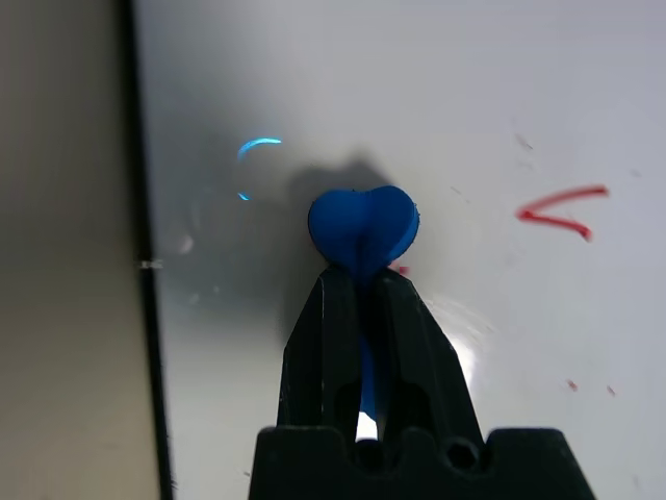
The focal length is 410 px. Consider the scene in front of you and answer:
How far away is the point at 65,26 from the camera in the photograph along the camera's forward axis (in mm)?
102

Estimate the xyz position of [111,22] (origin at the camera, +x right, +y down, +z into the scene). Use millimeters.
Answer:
(-59, -63, 112)

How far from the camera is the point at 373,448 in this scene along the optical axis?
0.217 feet

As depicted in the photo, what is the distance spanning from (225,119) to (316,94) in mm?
29

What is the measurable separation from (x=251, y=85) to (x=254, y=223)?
41mm

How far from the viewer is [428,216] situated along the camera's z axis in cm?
13.5

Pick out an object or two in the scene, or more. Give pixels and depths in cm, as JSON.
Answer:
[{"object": "faint round blue logo", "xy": [260, 141], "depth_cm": 12.5}, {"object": "small bright blue eraser", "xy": [362, 230], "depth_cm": 11.9}]

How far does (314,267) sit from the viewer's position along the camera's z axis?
5.31 inches

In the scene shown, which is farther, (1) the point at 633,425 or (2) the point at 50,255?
(1) the point at 633,425

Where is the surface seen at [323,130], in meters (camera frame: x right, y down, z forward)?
(-0.001, -0.037, 0.126)

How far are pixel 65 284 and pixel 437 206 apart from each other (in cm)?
11.3

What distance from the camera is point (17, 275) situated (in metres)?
0.101

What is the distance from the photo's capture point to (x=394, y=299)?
101 mm

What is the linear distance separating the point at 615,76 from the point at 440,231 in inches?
3.07

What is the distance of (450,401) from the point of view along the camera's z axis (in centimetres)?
7.7

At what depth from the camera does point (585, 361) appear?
0.149 metres

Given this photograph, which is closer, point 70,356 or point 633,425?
point 70,356
